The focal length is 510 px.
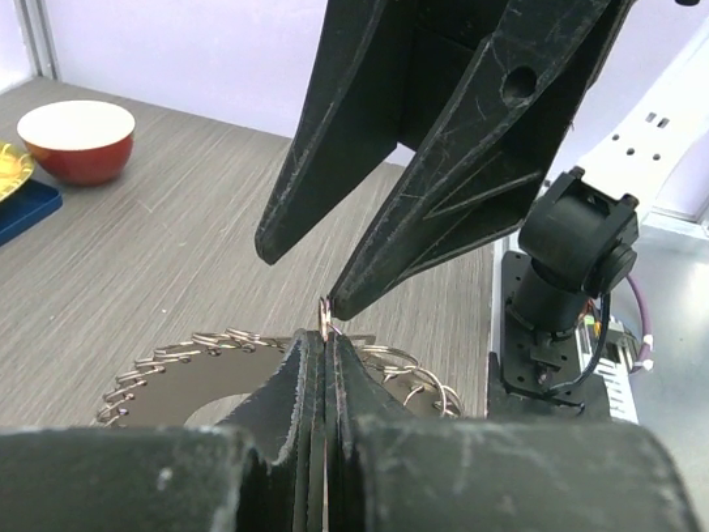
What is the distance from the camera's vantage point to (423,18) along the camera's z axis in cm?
16.4

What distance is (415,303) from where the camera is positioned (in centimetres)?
50.5

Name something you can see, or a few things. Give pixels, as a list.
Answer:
- keyring [179, 364]

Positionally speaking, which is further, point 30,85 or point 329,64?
point 30,85

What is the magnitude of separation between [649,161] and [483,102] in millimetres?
327

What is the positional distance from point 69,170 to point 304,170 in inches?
18.57

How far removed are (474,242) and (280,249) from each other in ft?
0.22

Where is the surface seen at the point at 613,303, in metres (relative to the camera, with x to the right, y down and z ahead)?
(0.276, 0.041, 0.556)

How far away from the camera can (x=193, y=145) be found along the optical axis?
676mm

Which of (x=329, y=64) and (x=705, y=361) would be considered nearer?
(x=329, y=64)

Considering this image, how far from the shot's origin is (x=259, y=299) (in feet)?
1.56

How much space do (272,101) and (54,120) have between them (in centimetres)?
29.1

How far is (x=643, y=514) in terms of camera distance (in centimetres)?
3.1

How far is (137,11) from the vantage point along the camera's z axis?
713mm

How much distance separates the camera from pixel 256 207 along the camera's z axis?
1.934ft

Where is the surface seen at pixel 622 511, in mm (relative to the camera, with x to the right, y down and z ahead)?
(16, 15, 31)

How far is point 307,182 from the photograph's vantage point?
0.533ft

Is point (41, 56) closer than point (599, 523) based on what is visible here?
No
